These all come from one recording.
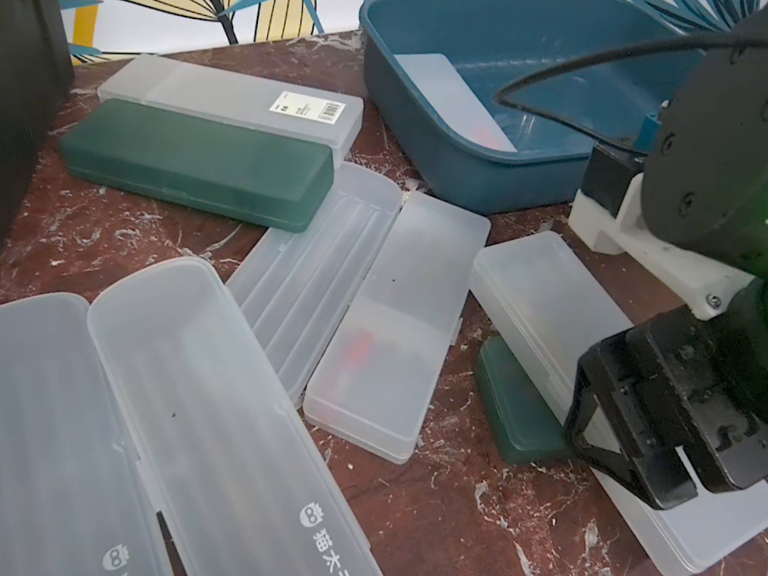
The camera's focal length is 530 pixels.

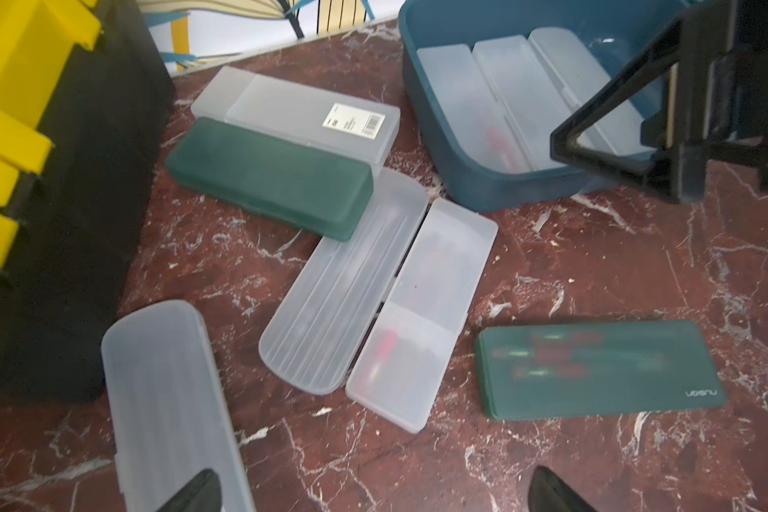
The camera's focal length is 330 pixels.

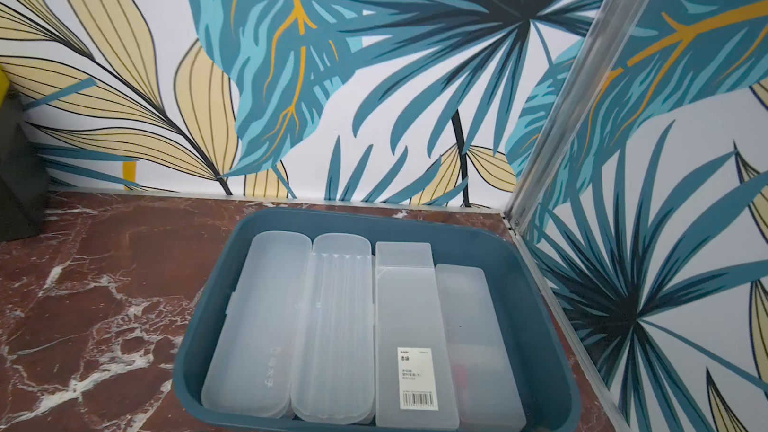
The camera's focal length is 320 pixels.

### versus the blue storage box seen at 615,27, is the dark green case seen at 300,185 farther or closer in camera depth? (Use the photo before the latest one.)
Closer

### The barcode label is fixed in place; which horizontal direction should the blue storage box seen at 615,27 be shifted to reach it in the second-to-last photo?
Left

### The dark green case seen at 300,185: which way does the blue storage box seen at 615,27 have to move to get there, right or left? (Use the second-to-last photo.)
Left

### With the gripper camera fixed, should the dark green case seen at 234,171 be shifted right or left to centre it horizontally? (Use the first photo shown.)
Right

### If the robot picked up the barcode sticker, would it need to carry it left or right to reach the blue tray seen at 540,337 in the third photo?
Right

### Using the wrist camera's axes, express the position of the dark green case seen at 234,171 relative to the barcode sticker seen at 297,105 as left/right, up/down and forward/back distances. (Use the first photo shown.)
Left by 0.037 meters, down by 0.066 meters, back by 0.063 meters

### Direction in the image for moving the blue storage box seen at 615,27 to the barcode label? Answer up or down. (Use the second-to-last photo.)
Down

